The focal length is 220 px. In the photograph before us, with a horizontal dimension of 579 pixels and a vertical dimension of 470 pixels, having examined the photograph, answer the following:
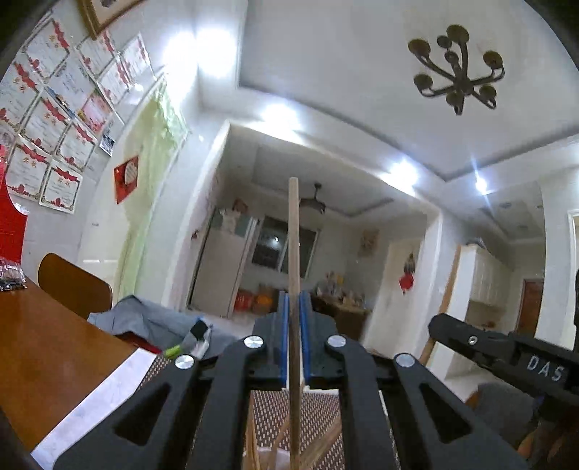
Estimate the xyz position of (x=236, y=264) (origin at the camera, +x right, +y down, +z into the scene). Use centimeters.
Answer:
(-85.8, 37.1, 344.1)

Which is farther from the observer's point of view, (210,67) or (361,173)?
(361,173)

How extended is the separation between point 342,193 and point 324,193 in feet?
1.170

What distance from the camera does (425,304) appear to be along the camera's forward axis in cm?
248.2

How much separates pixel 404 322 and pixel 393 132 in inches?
98.15

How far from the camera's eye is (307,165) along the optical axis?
10.762ft

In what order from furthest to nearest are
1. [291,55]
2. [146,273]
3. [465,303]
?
[465,303] → [146,273] → [291,55]

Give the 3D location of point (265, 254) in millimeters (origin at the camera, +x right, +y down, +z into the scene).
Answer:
(-547, 287, 4790)

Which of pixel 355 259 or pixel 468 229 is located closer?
pixel 468 229

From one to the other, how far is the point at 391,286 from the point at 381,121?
277.3cm

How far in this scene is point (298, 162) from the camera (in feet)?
10.746

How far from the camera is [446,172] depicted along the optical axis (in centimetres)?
214.7

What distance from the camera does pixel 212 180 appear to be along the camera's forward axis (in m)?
2.539

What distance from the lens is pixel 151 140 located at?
1353mm

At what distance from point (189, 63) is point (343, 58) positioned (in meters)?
1.241

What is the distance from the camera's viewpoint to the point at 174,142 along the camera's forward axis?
5.716 ft

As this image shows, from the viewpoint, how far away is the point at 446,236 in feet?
8.712
